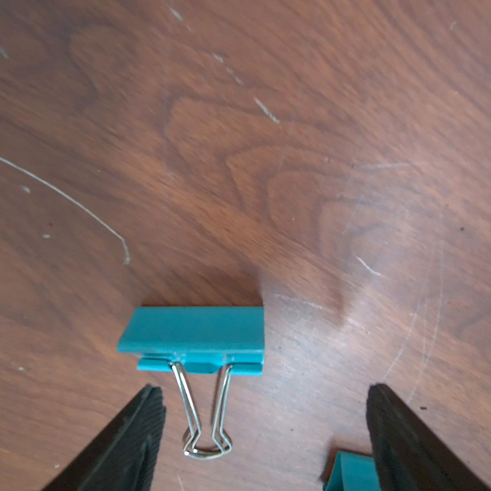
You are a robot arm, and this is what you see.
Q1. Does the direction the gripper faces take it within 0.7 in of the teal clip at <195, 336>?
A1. no

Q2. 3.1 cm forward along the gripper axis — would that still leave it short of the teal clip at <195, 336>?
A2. no

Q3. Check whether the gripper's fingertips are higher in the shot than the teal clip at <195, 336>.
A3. no

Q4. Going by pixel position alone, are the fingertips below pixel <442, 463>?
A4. no

